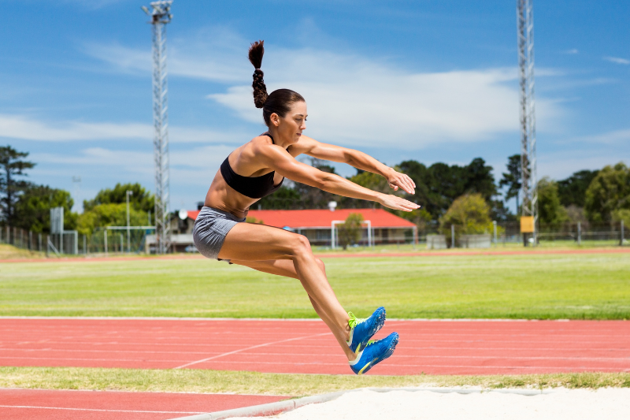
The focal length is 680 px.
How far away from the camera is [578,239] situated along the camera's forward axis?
53.4 metres

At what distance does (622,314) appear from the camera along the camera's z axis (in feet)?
44.0

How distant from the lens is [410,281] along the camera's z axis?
25.2m

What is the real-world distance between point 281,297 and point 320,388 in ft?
45.8

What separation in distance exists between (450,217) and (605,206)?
2159 cm

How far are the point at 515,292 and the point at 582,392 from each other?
14565mm

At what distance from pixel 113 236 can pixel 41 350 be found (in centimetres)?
5483

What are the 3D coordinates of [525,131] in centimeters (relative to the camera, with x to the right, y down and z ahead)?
(1579, -590, 5112)

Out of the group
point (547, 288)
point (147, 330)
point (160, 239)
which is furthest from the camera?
point (160, 239)

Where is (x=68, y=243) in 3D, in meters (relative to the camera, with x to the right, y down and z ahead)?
(-22.57, 3.03, 62.56)

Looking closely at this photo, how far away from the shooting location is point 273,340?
1131 cm

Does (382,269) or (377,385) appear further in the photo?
(382,269)

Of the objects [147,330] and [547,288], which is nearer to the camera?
[147,330]

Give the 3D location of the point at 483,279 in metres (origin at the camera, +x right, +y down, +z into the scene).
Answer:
(6.20, 2.56, 25.17)

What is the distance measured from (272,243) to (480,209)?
2206 inches

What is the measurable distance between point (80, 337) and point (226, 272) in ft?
72.2

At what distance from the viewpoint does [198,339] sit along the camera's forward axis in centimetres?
1169

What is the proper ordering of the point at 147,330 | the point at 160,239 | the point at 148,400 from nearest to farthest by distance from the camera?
1. the point at 148,400
2. the point at 147,330
3. the point at 160,239

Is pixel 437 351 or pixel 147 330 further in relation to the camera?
pixel 147 330

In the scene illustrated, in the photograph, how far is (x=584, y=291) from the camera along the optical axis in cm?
1952

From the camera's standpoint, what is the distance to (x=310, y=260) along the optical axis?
4.75 metres

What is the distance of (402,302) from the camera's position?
1802 cm

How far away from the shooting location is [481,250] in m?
50.3
